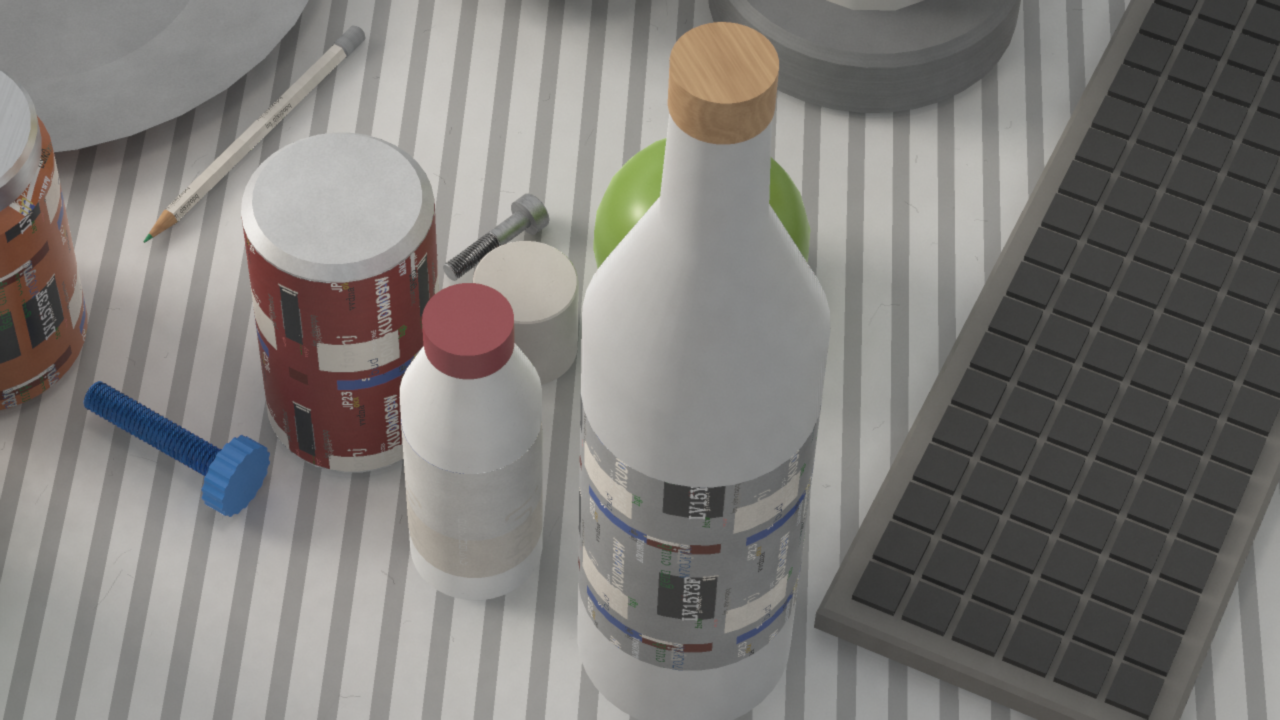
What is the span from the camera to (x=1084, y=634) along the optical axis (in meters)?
1.028

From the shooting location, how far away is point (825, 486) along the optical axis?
3.553 ft

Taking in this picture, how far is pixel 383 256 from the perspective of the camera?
0.988 metres

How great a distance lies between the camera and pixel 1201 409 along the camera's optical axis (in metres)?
1.089

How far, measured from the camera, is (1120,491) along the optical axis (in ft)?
3.492

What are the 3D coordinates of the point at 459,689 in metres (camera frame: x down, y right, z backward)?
(0.115, -0.063, -1.028)

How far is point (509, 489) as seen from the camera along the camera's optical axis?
100.0cm

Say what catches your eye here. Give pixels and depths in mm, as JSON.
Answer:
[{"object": "bottle", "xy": [472, 447], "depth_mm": 974}]

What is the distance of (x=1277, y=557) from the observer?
3.508ft

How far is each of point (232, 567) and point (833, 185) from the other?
0.950ft

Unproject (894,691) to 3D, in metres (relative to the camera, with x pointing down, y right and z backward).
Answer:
(0.117, 0.090, -1.032)

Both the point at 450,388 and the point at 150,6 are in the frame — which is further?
the point at 150,6

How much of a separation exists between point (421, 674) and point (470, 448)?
0.101 meters

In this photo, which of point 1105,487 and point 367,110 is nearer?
point 1105,487

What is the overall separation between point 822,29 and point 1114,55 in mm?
123

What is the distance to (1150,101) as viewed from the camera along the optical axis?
1182 mm

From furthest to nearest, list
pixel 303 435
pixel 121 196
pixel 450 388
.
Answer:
pixel 121 196
pixel 303 435
pixel 450 388

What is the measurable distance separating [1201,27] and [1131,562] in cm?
26.6
